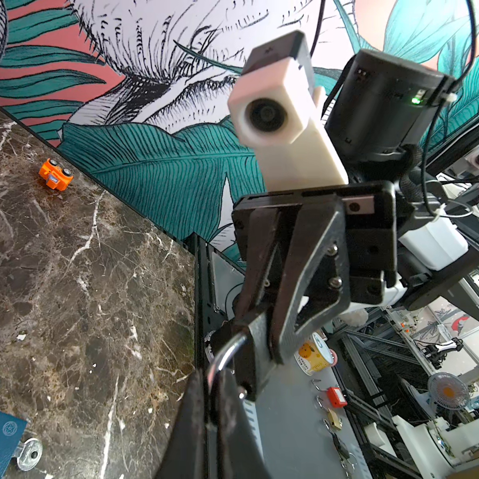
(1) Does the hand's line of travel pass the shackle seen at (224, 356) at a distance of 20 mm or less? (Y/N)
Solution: Y
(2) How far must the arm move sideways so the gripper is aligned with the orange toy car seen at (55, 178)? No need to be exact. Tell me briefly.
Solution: My estimate is 231 mm to the left.
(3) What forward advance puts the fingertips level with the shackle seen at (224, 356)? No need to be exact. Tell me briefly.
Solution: I'd say 10 mm.
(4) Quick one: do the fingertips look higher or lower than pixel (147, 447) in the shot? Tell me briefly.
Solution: In the shot, the fingertips appear higher than pixel (147, 447).
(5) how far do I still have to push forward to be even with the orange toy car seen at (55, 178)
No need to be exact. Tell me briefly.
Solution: The orange toy car seen at (55, 178) is 344 mm ahead.
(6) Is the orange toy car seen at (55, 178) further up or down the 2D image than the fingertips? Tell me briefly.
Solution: The orange toy car seen at (55, 178) is further up in the 2D image.
